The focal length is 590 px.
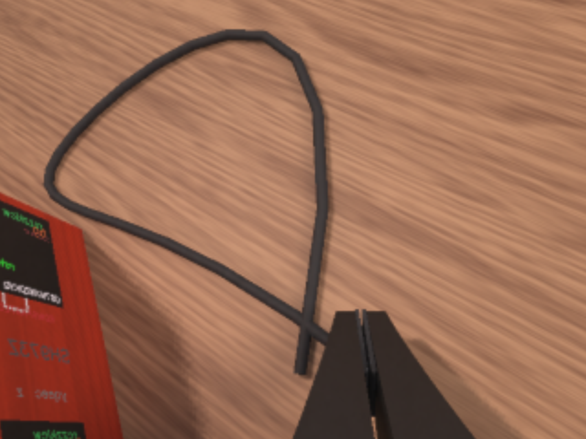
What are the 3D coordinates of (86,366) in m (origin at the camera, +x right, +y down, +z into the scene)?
(-0.061, 0.044, 0.176)

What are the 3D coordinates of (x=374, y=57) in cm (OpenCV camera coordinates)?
(2.6, -5.1, 18.7)

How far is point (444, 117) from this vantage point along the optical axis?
171 millimetres

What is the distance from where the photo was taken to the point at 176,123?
209 mm

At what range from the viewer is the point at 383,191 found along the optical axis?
170 mm

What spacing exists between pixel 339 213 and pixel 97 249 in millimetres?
87

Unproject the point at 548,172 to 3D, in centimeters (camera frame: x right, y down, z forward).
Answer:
(6.8, -1.2, 15.4)

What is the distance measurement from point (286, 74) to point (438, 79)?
5.1 cm

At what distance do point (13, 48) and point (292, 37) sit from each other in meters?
0.131

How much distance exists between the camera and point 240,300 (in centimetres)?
17.6

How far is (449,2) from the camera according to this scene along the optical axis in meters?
0.183

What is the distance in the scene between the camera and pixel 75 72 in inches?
9.38

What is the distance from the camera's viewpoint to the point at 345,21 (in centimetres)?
19.6

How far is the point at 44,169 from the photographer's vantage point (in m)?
0.227

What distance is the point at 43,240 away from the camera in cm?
18.6

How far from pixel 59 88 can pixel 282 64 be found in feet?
0.317
